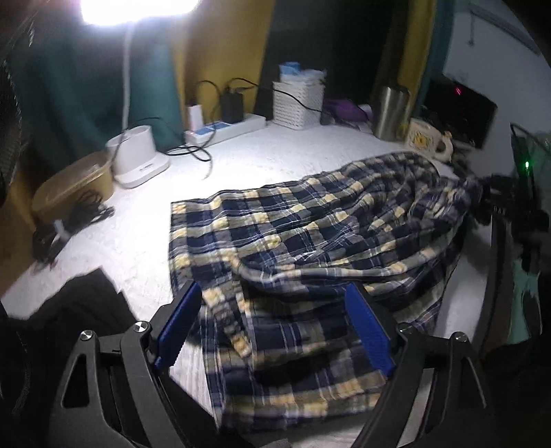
camera-nearest of the spot at pixel x=332, y=95 and the spot at pixel x=195, y=205 ... the spot at pixel x=195, y=205
depth excess of the spot at pixel x=376, y=200 over the spot at pixel x=273, y=331 ... 0.140 metres
range the spot at pixel x=376, y=200 to the spot at pixel x=279, y=390 ... 0.257 metres
depth to the spot at pixel x=197, y=156 ... 0.366 metres
